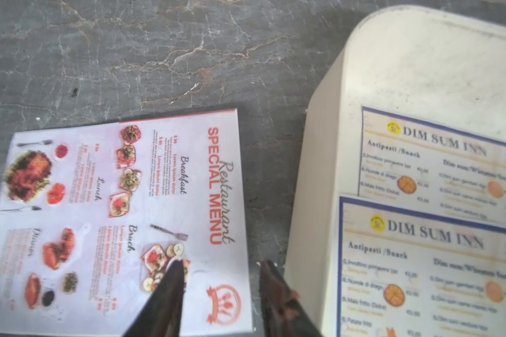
### How far past the fingertips, in the pointing direction, is the red-headed SPECIAL MENU sheet at [121, 197]? In centimeters, please. Format: JSON
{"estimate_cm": 7.5}

### Is the red-headed SPECIAL MENU sheet at [121, 197] found on the right side of the jaws from the camera's view? Format: JSON
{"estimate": false}

